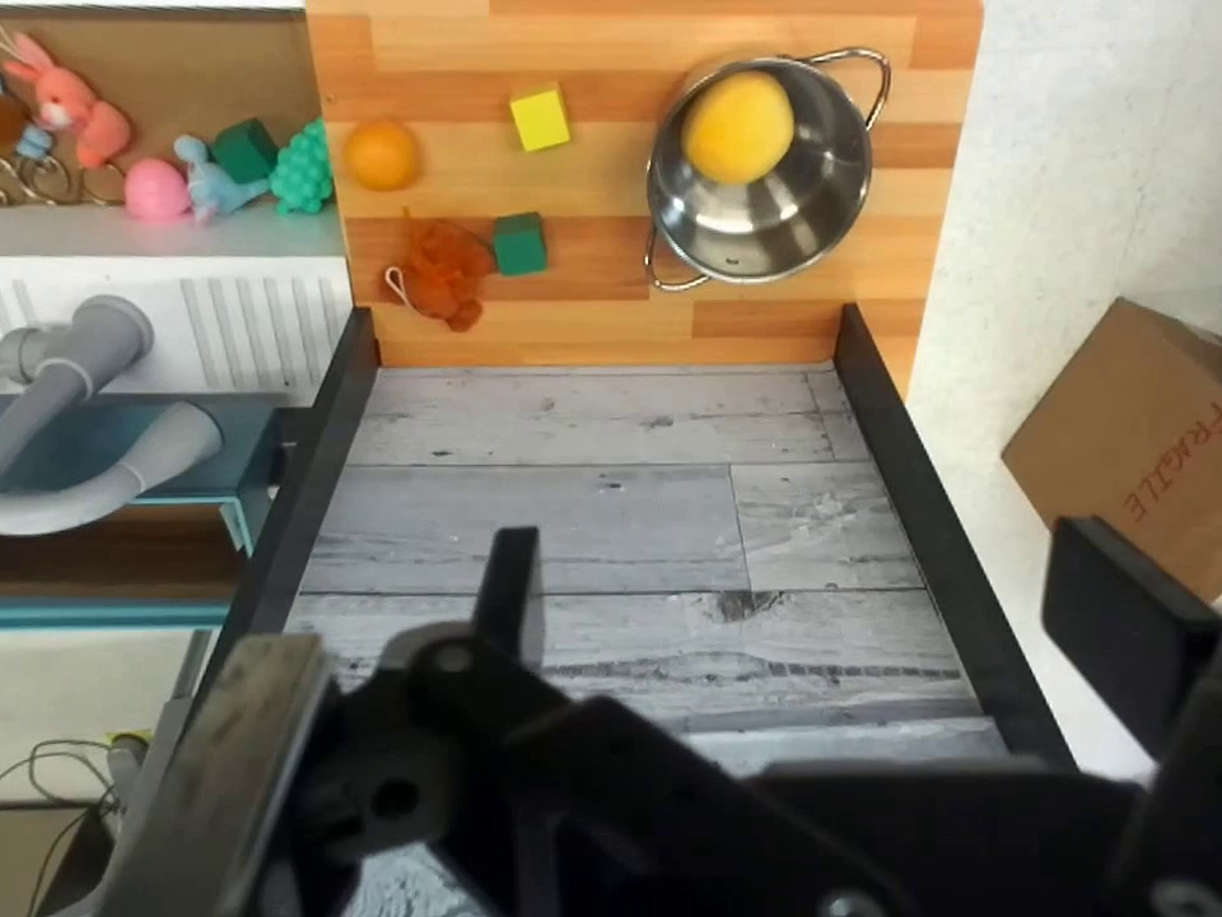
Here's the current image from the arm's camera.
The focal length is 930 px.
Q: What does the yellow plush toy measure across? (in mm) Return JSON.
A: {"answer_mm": 68}
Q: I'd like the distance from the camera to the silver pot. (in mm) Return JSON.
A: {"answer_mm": 588}
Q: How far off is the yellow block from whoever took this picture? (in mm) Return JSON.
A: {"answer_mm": 545}
